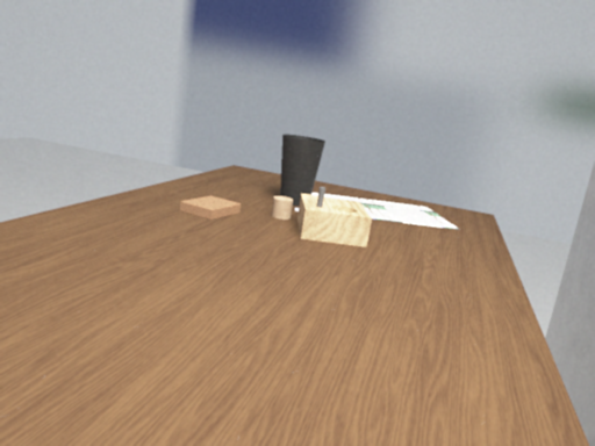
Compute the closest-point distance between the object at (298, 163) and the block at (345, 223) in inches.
4.5

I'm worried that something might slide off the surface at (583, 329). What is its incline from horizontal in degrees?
90

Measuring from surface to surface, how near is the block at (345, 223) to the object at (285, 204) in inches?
0.5

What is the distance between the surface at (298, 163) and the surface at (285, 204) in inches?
5.4

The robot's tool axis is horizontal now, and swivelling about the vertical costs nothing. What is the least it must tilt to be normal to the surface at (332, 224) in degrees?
0

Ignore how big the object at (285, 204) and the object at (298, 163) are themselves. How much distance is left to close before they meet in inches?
3.7

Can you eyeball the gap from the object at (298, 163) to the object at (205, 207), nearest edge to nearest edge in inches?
6.2

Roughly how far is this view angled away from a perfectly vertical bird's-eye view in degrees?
76

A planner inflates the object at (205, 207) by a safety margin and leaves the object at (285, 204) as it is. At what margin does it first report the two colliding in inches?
2.3

